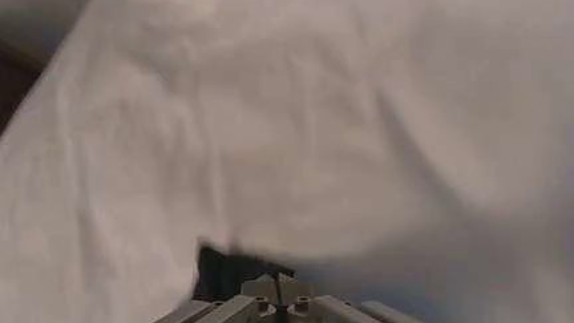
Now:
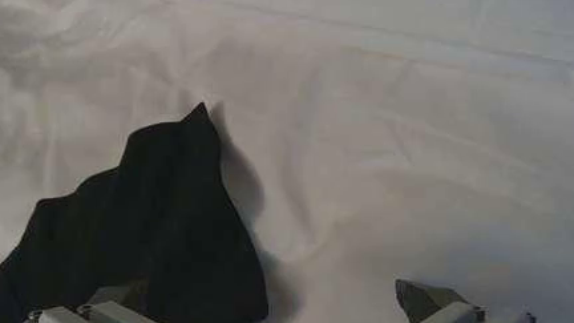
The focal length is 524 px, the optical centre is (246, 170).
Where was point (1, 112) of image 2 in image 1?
[158, 121]
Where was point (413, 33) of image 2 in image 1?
out of view
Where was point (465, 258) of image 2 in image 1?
out of view
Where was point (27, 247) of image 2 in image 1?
[209, 296]
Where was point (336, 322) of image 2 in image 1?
out of view
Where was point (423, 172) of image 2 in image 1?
out of view
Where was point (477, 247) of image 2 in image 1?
out of view
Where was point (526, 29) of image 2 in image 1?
out of view
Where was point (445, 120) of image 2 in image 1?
out of view
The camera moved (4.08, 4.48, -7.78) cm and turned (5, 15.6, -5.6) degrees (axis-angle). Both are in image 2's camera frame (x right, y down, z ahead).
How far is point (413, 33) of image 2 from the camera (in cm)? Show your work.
In image 1: out of view, so can't triangulate
Estimated depth ≈ 27.3 cm
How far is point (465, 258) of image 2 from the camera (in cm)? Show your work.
In image 1: out of view, so can't triangulate
Estimated depth ≈ 21.7 cm
